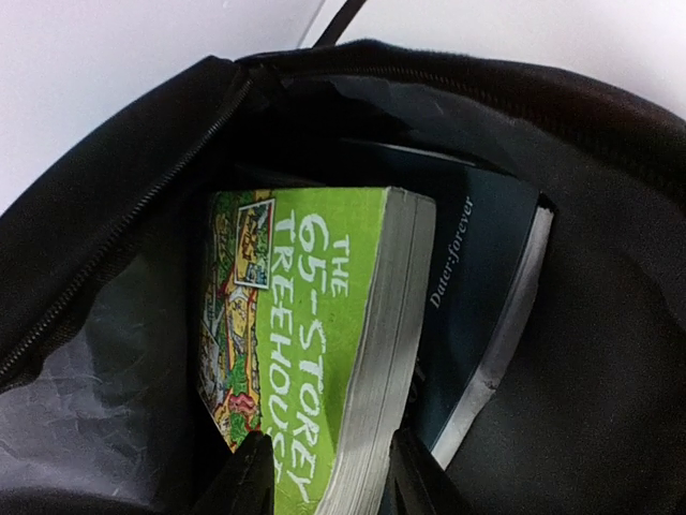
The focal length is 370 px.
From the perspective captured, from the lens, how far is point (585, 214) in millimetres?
105

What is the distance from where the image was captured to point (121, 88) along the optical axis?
15.03 inches

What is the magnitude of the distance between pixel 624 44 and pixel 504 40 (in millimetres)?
69

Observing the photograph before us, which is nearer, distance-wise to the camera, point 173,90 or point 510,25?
point 173,90

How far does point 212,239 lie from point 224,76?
84 mm

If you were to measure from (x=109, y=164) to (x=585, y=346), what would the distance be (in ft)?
0.596

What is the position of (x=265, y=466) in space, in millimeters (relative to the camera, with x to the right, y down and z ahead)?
(-16, 48, 75)

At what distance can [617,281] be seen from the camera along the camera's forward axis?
10.0 centimetres

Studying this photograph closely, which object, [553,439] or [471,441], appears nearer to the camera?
[553,439]

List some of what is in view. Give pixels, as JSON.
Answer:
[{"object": "dark book", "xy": [482, 269]}, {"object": "green book", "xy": [312, 323]}]

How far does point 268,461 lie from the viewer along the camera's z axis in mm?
78

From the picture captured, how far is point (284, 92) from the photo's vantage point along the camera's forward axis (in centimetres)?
15.1

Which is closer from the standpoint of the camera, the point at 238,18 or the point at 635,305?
the point at 635,305

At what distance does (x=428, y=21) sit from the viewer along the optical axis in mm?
209

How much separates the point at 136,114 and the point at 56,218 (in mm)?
51

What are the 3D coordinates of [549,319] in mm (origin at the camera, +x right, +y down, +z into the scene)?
(80, 23, 122)

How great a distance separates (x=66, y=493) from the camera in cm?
13.4

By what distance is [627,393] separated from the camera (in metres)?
0.093
